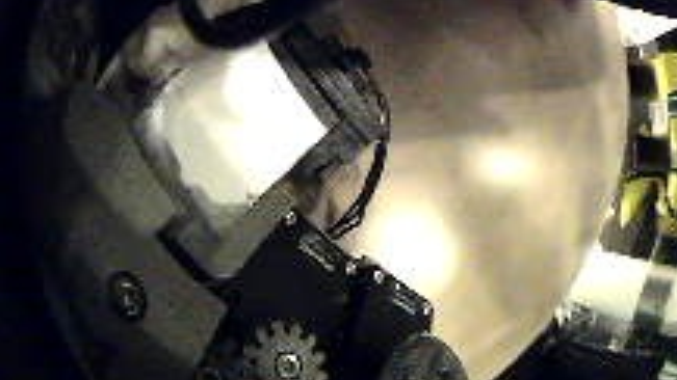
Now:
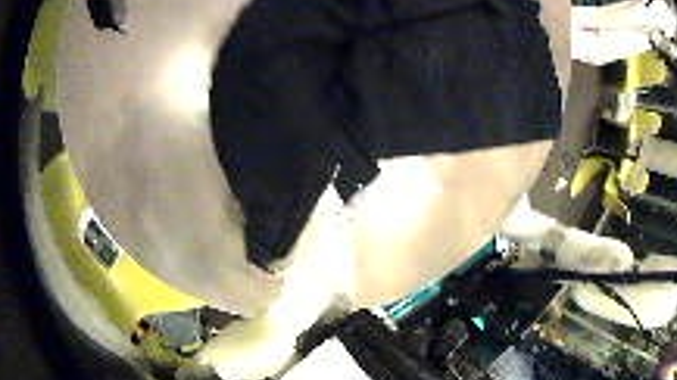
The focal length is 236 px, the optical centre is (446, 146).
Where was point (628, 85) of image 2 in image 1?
[659, 94]
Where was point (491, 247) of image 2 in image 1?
[549, 323]
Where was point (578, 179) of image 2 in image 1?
[626, 206]
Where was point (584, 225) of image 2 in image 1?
[638, 256]
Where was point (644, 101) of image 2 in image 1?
out of view
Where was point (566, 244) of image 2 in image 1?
out of view
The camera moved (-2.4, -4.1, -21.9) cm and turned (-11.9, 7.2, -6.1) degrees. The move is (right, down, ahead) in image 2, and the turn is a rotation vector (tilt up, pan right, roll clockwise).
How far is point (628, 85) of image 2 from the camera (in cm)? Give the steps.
Same point in image 1: (659, 94)
Lens distortion: too large to triangulate
Depth: about 228.5 cm
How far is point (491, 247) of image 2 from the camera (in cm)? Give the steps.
Same point in image 1: (549, 323)
Lens distortion: too large to triangulate
Depth: about 58.4 cm
